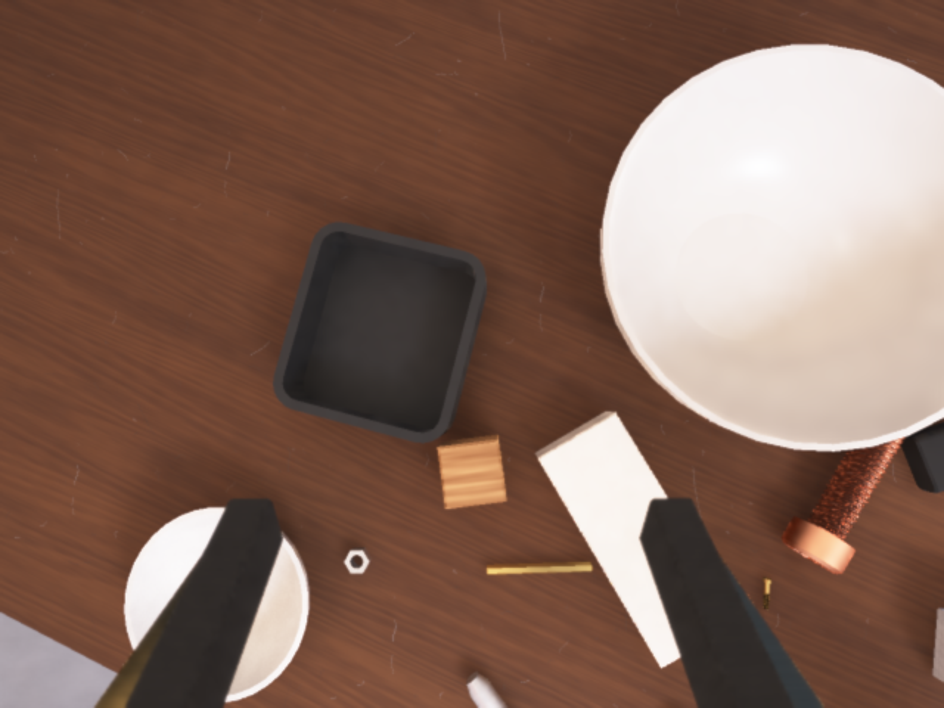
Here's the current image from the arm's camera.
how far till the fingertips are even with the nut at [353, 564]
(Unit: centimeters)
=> around 11.7 cm
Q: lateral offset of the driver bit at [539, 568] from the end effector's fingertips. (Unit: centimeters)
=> 4.3 cm to the right
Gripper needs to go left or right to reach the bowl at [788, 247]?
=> right
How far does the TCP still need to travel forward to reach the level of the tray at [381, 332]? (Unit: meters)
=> around 0.201 m
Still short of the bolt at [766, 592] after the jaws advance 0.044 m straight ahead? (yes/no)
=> yes
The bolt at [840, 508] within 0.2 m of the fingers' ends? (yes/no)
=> no
